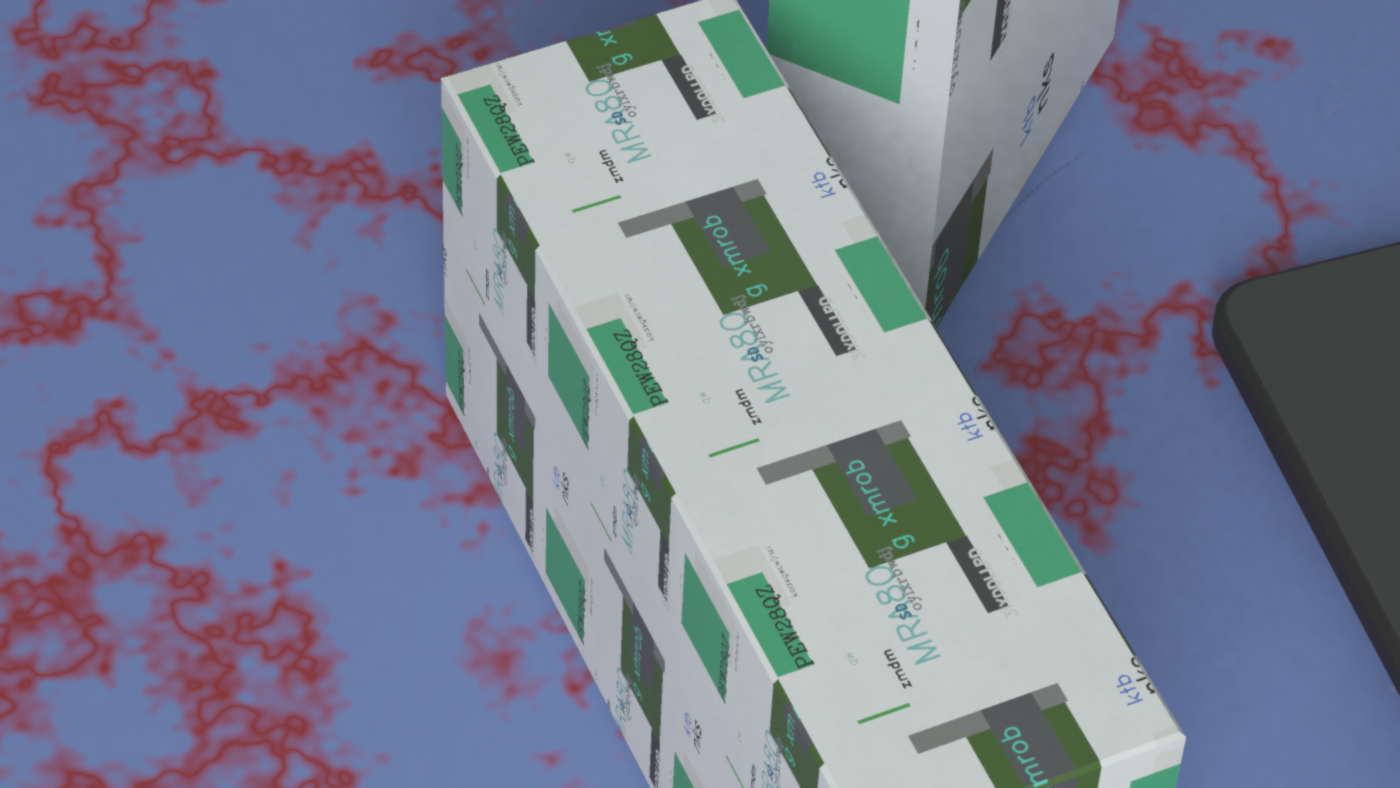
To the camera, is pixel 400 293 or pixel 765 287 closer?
pixel 765 287

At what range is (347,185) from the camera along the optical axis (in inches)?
34.22

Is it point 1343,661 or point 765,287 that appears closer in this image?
point 765,287

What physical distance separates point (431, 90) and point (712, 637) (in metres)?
0.200

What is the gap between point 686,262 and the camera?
74.6 cm

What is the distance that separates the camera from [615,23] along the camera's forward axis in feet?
2.946

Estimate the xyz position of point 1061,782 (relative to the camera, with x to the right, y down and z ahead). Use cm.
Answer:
(5.4, 5.8, 68.6)

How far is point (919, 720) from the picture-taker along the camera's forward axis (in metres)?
0.691

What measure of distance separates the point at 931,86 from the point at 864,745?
149 millimetres

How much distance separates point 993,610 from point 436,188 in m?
0.204

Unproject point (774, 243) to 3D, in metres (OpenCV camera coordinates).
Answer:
(0.012, -0.025, 0.749)

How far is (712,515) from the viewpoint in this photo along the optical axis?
71.4 cm

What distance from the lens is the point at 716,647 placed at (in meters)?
0.719

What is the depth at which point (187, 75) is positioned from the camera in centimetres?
88.5

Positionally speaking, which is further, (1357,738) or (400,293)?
(400,293)

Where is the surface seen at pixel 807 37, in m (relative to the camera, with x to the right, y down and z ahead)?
(0.019, -0.062, 0.798)

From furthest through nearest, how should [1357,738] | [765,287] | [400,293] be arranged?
[400,293]
[1357,738]
[765,287]

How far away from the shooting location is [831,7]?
0.789 m

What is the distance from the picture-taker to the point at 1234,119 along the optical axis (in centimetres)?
88.7

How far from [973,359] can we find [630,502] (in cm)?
12.6

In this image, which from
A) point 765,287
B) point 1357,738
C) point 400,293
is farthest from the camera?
point 400,293

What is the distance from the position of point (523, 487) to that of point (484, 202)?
60 mm
